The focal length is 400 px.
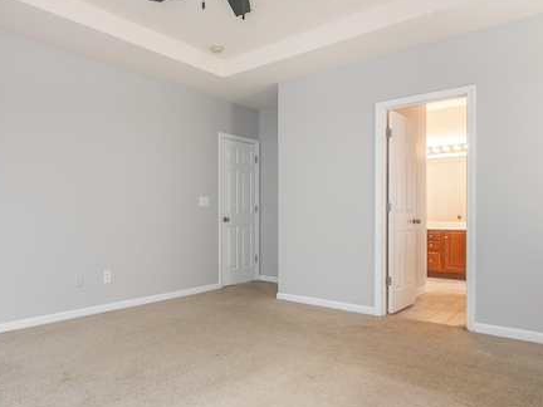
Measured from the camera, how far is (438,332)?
352 cm

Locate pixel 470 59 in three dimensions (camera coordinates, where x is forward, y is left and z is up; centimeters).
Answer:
(369, -173, 124)

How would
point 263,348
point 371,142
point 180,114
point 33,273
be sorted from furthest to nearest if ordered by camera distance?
point 180,114 → point 371,142 → point 33,273 → point 263,348

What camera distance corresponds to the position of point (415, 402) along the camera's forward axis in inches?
83.7

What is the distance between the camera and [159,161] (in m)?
4.79

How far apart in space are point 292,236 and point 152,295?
182 cm

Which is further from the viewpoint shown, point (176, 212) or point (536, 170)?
point (176, 212)

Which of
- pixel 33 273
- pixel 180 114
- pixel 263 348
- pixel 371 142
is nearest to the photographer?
pixel 263 348

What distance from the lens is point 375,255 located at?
410 cm

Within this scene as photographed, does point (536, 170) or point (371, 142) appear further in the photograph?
point (371, 142)

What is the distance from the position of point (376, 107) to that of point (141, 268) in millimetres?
3130

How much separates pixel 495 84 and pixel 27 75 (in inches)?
163

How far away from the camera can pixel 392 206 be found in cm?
421

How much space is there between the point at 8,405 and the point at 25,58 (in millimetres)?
3039

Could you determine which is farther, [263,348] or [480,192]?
[480,192]

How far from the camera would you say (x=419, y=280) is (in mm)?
5150

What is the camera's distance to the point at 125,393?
215 centimetres

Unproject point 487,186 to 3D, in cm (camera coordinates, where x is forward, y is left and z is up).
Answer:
(355, -184, 13)

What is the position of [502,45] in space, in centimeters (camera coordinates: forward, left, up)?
(355, -191, 130)

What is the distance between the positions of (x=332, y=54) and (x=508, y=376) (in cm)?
317

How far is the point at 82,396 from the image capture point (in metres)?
2.11

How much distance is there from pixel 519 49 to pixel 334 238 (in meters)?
2.30

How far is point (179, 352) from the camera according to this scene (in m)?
2.86
